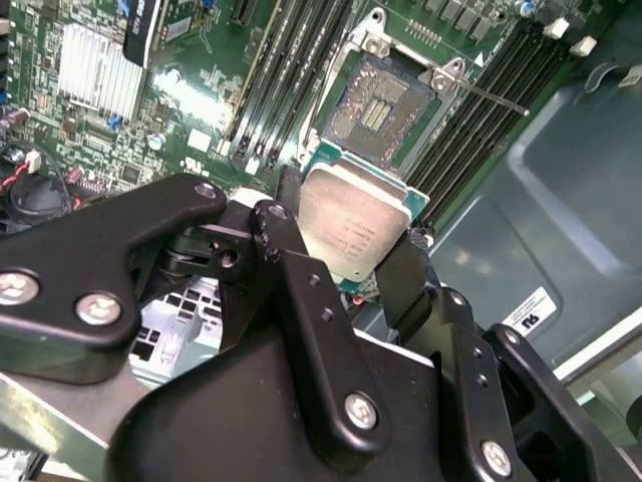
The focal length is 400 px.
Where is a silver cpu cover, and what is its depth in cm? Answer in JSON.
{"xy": [353, 220], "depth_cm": 14.6}
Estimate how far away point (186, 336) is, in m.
0.308
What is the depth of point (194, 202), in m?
0.097
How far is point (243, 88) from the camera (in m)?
0.242
